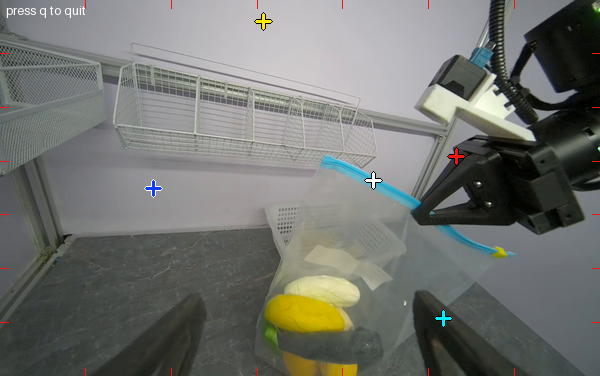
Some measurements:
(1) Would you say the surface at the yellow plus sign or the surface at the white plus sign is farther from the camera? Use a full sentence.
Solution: Of the surface at the yellow plus sign and the surface at the white plus sign, the camera is farther from the surface at the yellow plus sign.
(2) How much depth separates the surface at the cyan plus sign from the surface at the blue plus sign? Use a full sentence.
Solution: The surface at the blue plus sign sits deeper in the scene than the surface at the cyan plus sign, by 0.491 metres.
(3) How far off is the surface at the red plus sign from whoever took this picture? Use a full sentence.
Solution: The depth of the surface at the red plus sign is 0.224 metres.
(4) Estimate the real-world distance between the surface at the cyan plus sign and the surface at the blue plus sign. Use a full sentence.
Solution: The distance from the surface at the cyan plus sign to the surface at the blue plus sign is 0.666 metres.
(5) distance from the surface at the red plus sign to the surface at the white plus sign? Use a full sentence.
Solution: distance from the surface at the red plus sign to the surface at the white plus sign is roughly 0.093 metres
